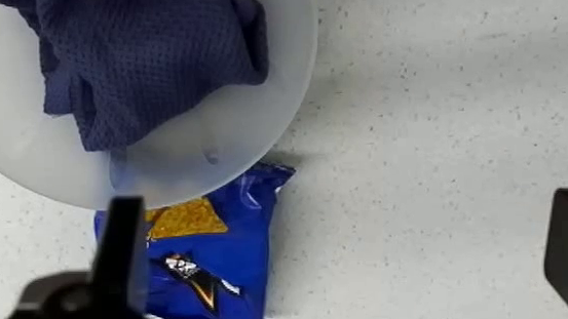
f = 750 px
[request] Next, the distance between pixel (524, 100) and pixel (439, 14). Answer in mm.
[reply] 87
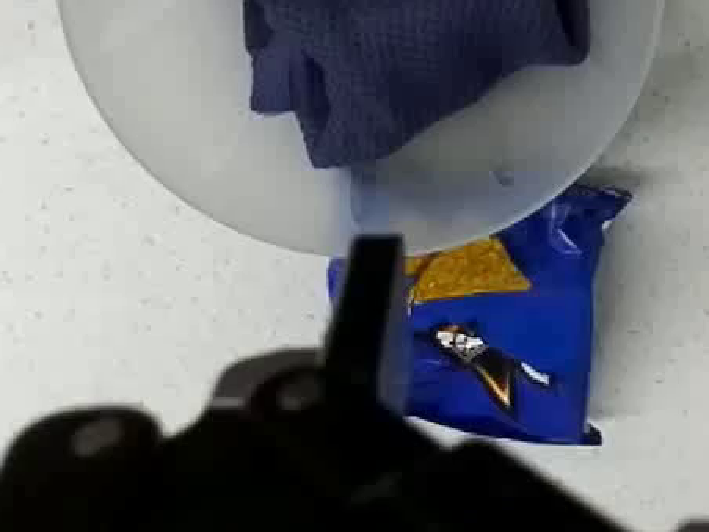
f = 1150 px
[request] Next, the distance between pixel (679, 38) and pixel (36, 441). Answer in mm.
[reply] 404
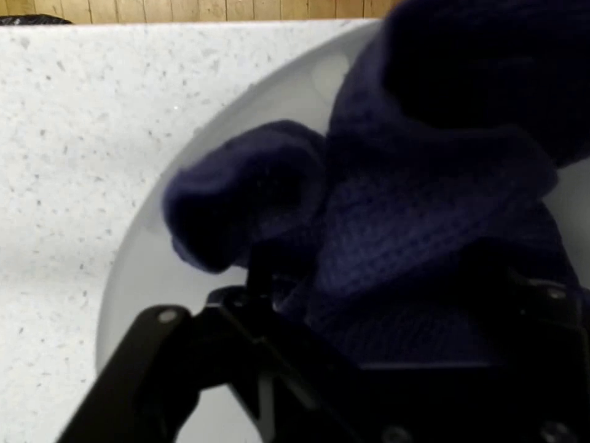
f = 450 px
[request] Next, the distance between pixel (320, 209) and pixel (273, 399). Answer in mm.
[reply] 59
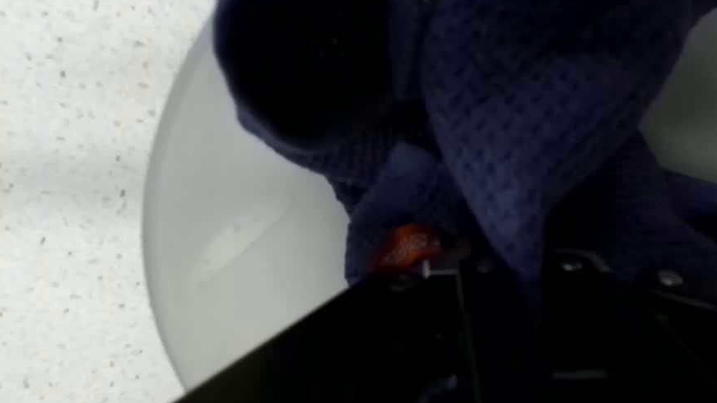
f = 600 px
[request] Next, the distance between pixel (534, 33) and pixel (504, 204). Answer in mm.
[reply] 35
